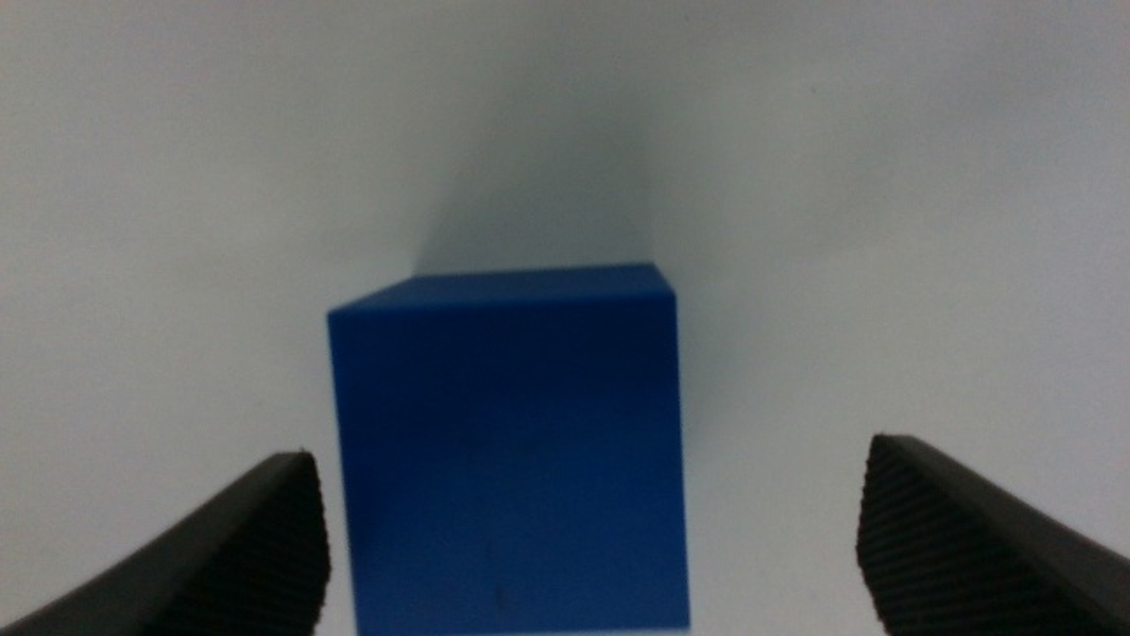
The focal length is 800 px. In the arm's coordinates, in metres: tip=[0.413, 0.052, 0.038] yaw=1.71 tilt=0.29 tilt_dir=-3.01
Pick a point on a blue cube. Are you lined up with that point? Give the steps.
Blue cube: pixel (507, 447)
Going straight down, the gripper lands at: (600, 525)
Offset right in the picture ≈ -0.014 m
Offset up in the picture ≈ 0.013 m
Picture right, in the arm's axes = (cos(yaw), sin(yaw)) = (cos(1.71), sin(1.71)) = (-0.139, 0.990)
Picture up, in the arm's axes = (-sin(yaw), cos(yaw)) = (-0.990, -0.139)
Move = offset right × picture right + offset up × picture up = -0.014 × (-0.139, 0.990) + 0.013 × (-0.990, -0.139) = (-0.011, -0.016) m
New position = tip + move = (0.413, 0.052) + (-0.011, -0.016) = (0.402, 0.036) m
Distance to move = √((-0.011)² + (-0.016)²) = 0.019 m
Lined up (within 0.02 m)? 0.019 < 0.02, so yes
